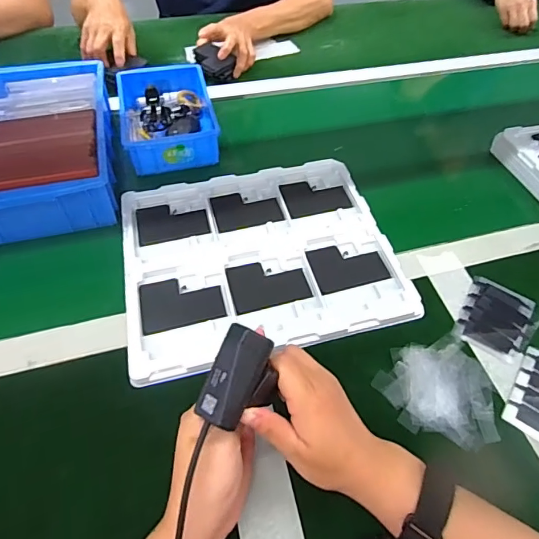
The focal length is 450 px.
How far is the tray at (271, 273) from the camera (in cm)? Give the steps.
Edges: (128, 369), (421, 298)
Actual size ≈ 37.2 cm
Size in the image = sqrt((421 - 128)^2 + (369 - 298)^2) = 301 px
Distance = focal length * actual size / size in the image = 450 * 37.2 / 301 = 55.6 cm
